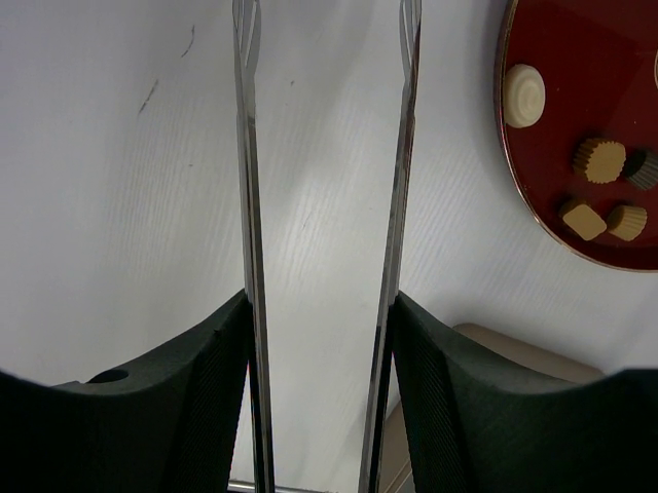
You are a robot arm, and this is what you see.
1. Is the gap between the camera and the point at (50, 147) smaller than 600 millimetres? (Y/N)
Y
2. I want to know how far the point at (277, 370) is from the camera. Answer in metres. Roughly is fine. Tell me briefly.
Along the camera's viewing axis, the point at (277, 370) is 0.34 metres out.
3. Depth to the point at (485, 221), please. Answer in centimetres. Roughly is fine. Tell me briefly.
The depth of the point at (485, 221) is 30 centimetres.
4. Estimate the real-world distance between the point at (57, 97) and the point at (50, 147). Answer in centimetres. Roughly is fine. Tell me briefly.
distance from the point at (57, 97) to the point at (50, 147) is roughly 3 centimetres
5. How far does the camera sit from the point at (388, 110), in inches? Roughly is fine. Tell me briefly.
The z-distance from the camera to the point at (388, 110) is 10 inches.
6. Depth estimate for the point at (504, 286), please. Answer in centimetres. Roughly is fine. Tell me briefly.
The estimated depth of the point at (504, 286) from the camera is 32 centimetres.
